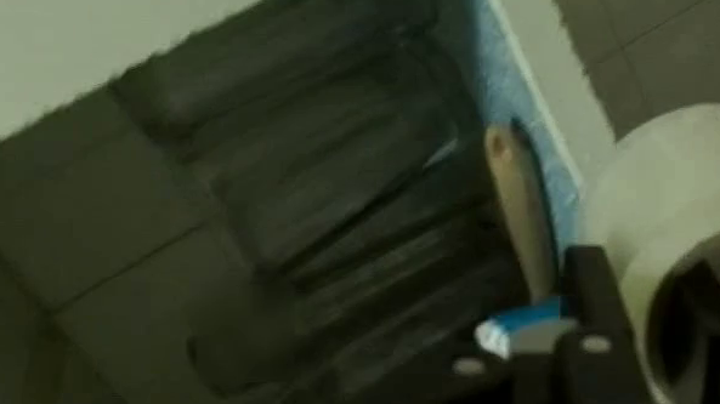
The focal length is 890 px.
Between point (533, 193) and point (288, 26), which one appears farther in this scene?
point (288, 26)

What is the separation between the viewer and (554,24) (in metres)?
0.311

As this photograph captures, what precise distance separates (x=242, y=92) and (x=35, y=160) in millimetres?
140

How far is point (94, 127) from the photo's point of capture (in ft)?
1.854

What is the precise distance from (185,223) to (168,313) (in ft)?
0.211

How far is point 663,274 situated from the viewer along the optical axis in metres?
0.149

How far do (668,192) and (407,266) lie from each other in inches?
15.60

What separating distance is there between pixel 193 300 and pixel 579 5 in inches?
13.25

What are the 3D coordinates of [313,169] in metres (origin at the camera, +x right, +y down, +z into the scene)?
(-0.026, -0.019, 0.524)

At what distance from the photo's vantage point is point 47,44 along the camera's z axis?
0.276 metres

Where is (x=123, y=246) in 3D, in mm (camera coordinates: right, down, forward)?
(-148, 29, 589)

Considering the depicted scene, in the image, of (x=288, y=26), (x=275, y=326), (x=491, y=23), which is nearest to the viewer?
(x=491, y=23)

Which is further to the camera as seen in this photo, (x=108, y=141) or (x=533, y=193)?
(x=108, y=141)

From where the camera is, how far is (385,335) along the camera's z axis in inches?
22.27

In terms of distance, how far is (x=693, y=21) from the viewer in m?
0.645

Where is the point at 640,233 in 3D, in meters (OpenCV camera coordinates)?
(0.050, 0.006, 0.153)

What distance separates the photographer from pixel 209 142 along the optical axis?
547mm

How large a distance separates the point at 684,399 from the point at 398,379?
5.5cm

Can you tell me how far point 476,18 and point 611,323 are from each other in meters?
0.223

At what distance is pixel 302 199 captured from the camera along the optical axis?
531 millimetres

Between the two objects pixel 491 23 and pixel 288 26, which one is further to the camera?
pixel 288 26

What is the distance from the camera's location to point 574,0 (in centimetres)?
62.4

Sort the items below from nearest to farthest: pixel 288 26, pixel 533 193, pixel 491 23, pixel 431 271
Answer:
pixel 491 23 → pixel 533 193 → pixel 288 26 → pixel 431 271
